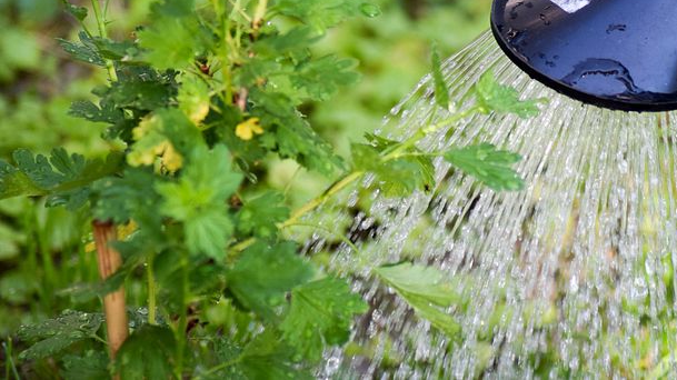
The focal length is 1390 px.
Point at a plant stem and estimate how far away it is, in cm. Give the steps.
Pixel: (359, 173)
Endpoints: (235, 251), (479, 107)
Span in pixels = sqrt((479 - 235)**2 + (251 - 107)**2) = 283 px
True span ~ 14.7 cm
Depth = focal length * true span / span in pixels = 1390 * 14.7 / 283 = 72.2 cm
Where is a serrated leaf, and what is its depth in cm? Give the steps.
Pixel: (203, 200)
Endpoints: (201, 255), (205, 146)
Span in pixels = sqrt((205 - 201)**2 + (255 - 146)**2) = 109 px
True span ~ 5.0 cm
Depth = focal length * true span / span in pixels = 1390 * 5.0 / 109 = 63.8 cm
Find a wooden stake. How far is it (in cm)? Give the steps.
Pixel: (119, 295)
Endpoints: (102, 221), (113, 358)
Span in pixels = sqrt((113 - 102)**2 + (358 - 221)**2) = 137 px
True span ~ 7.2 cm
Depth = focal length * true span / span in pixels = 1390 * 7.2 / 137 = 73.1 cm
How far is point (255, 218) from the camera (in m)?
0.68
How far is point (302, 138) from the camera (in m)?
0.69
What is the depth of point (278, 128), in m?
0.69
